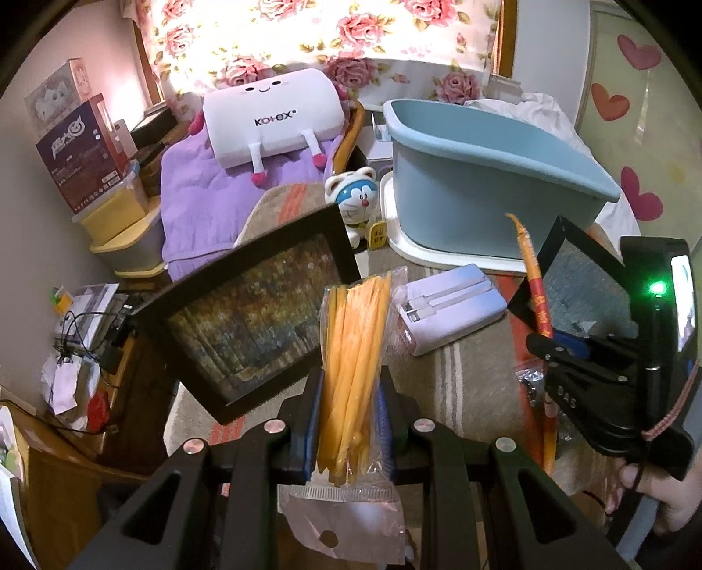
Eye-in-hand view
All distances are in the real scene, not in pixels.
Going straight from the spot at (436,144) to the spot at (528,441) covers thirty-one centimetres.
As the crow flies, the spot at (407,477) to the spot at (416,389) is nineteen centimetres.
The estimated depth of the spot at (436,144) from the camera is twenty-one centimetres.
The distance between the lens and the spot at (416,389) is twenty-four centimetres.
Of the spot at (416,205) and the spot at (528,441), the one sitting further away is the spot at (416,205).
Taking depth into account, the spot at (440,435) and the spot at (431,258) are twenty-nine centimetres apart.
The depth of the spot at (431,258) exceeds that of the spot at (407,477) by twenty-six centimetres.
